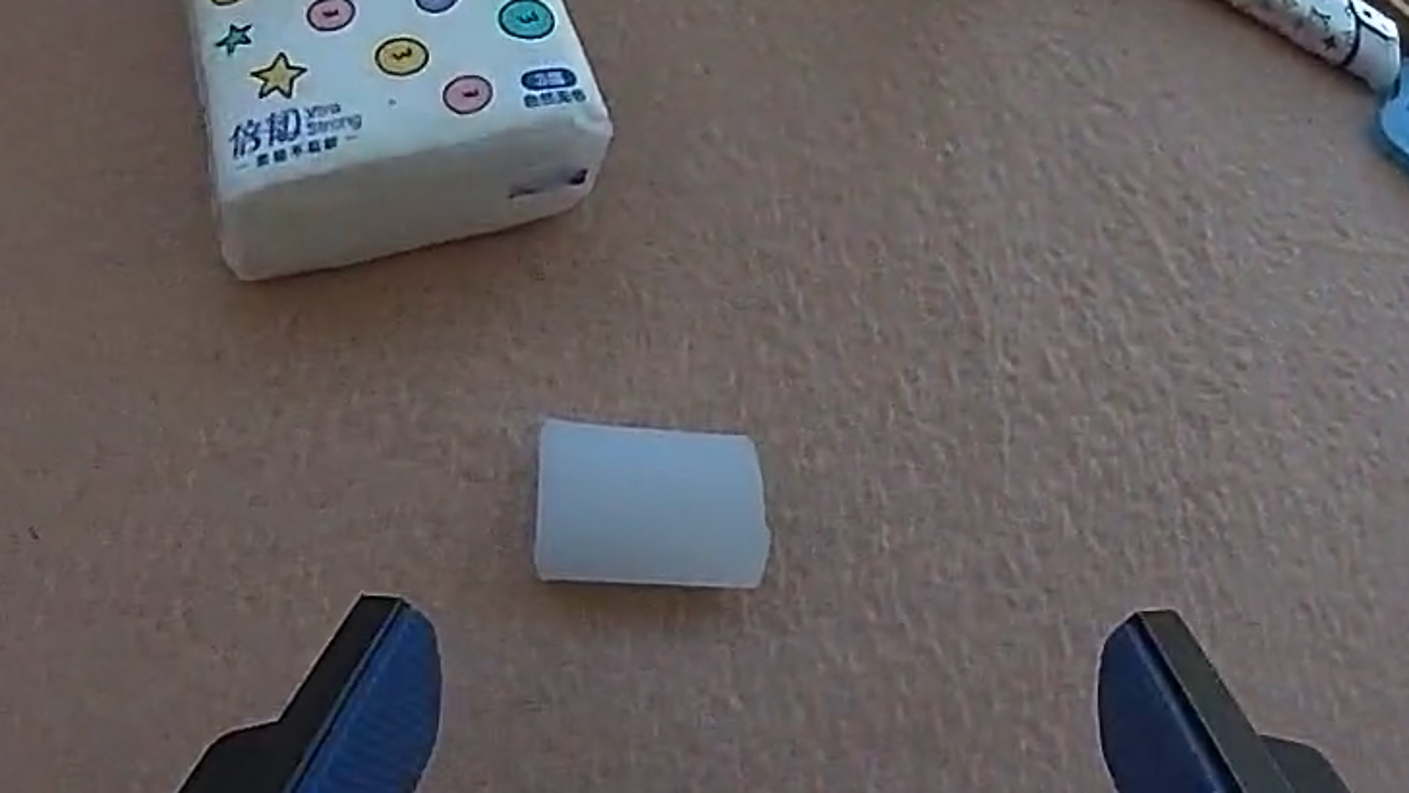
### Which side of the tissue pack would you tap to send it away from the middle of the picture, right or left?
right

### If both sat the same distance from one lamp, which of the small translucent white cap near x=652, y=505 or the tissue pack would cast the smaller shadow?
the small translucent white cap

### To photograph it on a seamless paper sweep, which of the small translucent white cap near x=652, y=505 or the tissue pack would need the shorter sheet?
the small translucent white cap

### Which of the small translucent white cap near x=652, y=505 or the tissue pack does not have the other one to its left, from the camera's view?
the tissue pack

